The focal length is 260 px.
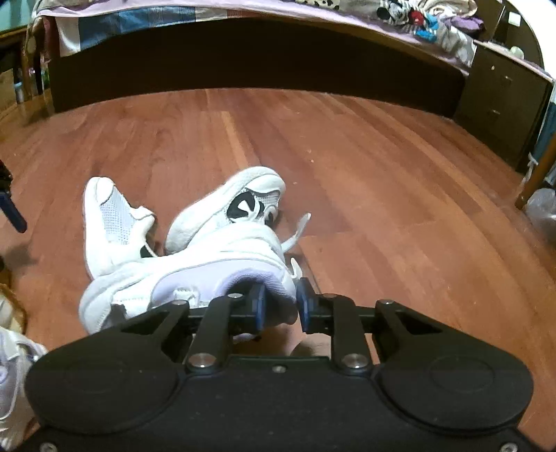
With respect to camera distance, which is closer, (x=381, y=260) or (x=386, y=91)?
(x=381, y=260)

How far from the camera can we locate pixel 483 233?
0.384 metres

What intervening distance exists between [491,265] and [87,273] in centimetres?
58.1

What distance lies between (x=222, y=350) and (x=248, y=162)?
0.389 metres

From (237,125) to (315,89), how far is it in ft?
1.558

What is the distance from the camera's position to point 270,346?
8.36 inches

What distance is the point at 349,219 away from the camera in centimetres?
35.2

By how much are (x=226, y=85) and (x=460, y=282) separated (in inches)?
32.59

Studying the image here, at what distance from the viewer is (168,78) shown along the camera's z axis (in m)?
0.669

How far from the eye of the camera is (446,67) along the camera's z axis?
0.872 m

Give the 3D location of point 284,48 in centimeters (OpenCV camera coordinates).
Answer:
(1.4, -58.2, 71.0)

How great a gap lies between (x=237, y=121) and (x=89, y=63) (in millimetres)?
571

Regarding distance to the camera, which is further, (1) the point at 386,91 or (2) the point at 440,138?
(1) the point at 386,91

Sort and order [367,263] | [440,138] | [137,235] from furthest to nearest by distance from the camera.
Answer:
[440,138] > [367,263] > [137,235]

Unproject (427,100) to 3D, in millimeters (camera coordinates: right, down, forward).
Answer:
(704, -597, 988)

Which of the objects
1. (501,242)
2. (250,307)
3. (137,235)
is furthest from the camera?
(501,242)

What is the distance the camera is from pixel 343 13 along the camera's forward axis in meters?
0.680

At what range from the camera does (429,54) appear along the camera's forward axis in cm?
82.4

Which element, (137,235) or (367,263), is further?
(367,263)

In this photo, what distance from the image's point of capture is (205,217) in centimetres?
21.5

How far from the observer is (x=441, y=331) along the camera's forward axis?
0.206ft

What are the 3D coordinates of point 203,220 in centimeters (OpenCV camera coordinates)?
(-6.5, -0.5, 21.3)

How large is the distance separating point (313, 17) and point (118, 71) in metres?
0.653
